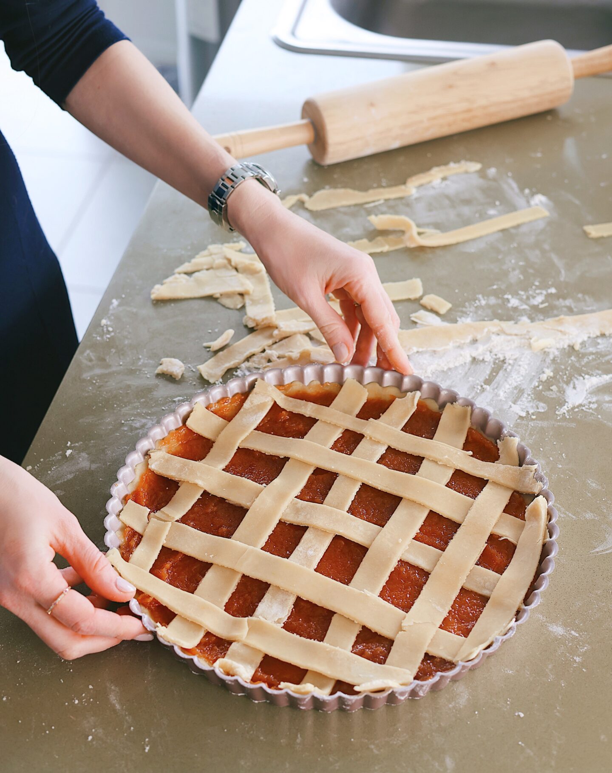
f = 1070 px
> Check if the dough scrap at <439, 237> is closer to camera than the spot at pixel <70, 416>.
No.
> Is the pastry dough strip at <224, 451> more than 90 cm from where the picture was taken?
No.
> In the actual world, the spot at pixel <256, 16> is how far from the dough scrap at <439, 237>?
Roughly 47.1 cm.
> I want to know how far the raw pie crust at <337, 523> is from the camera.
Roughly 65.8 cm from the viewpoint.
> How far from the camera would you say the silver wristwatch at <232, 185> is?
The camera is 75.5 cm from the silver wristwatch at <232, 185>.
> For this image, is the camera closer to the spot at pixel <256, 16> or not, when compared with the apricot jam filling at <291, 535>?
No.
